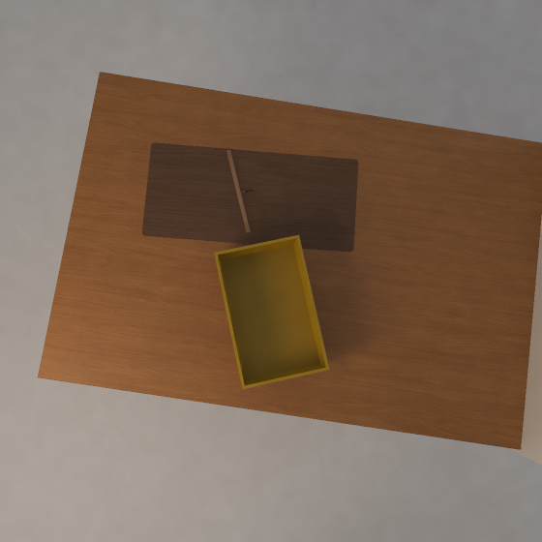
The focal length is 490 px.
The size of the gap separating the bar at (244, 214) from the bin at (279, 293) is 4.5 cm.
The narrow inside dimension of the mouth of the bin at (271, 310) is 17.8 cm.
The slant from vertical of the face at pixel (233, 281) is 90 degrees.
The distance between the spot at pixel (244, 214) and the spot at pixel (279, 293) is 20.7 cm.
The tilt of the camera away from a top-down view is 7 degrees.
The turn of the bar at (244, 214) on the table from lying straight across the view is 76 degrees.
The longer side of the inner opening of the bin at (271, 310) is 28.6 cm.
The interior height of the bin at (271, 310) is 8.8 cm.
